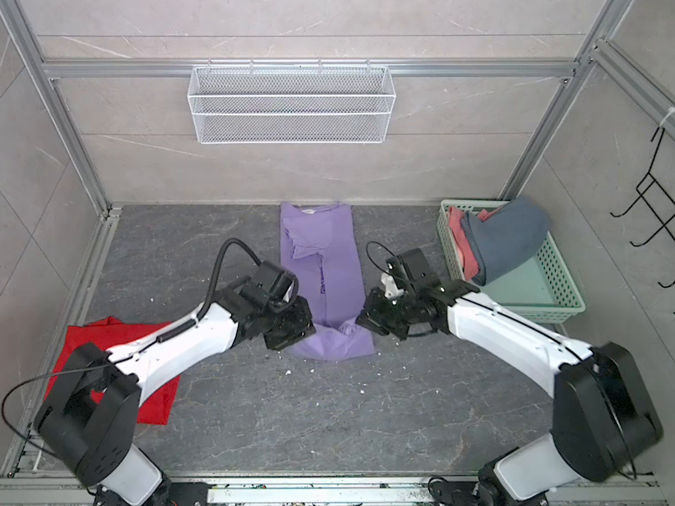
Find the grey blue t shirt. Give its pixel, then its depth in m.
(508, 240), 1.014 m
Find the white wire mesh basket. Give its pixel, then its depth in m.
(314, 113), 0.950 m
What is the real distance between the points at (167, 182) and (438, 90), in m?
0.754
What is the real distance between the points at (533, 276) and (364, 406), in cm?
57.3
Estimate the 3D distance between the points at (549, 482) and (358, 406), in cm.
36.8
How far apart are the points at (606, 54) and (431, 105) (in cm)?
34.7
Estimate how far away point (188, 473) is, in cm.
79.8
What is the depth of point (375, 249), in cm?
112.9
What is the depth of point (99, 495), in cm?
75.8
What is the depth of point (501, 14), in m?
0.861
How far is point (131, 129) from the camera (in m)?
1.071
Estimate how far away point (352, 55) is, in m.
0.926
